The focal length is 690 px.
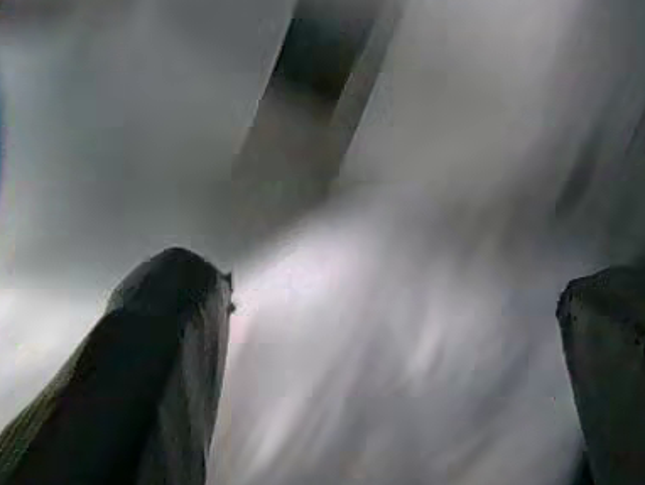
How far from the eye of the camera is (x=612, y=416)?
0.277 ft

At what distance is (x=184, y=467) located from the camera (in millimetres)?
73

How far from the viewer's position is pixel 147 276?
0.283 feet

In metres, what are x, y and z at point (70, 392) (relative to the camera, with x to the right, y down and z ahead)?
(-0.023, 0.014, 0.064)

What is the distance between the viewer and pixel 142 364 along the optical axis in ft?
0.220

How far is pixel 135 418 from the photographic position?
61 millimetres

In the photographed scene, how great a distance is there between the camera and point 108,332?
72mm

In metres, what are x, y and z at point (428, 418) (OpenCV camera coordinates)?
(0.029, 0.047, 0.183)

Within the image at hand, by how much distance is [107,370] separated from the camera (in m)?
0.066

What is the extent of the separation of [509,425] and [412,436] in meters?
0.047

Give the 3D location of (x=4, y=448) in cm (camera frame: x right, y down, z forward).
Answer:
(-2.9, 1.9, 6.2)

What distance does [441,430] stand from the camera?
0.190 m

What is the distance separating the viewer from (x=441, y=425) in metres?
0.189
